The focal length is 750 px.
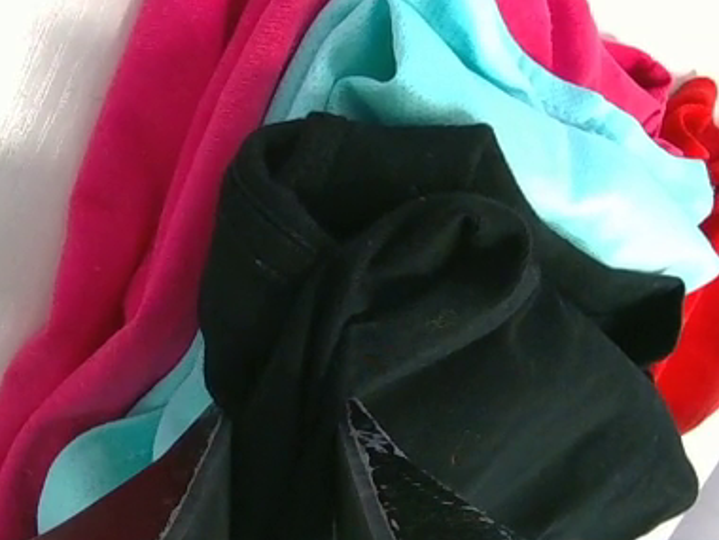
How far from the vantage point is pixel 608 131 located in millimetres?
217

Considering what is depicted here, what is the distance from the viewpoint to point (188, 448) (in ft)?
0.353

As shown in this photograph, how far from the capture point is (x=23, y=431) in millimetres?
151

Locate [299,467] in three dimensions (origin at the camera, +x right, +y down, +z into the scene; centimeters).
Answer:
(-1.1, 3.5, 12.9)

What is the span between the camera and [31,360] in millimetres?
148

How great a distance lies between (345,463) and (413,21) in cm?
8.3

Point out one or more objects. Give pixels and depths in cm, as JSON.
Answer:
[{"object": "black t-shirt", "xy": [477, 374], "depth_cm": 17.1}, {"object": "turquoise garment", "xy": [477, 88], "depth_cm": 16.1}]

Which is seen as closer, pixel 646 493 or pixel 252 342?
pixel 252 342

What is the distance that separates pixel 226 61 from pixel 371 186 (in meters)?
0.037

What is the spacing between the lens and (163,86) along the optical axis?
5.65 inches

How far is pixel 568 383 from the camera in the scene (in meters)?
0.198

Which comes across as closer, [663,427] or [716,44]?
[663,427]

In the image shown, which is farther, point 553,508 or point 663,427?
point 663,427

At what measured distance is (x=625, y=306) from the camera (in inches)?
9.79

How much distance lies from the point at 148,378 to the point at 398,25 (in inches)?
3.38

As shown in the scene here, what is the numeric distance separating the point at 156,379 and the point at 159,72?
6.3 cm

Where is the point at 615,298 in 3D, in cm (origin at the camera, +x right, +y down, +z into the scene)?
(8.0, 0.9, 24.1)

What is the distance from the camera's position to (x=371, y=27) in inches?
5.65
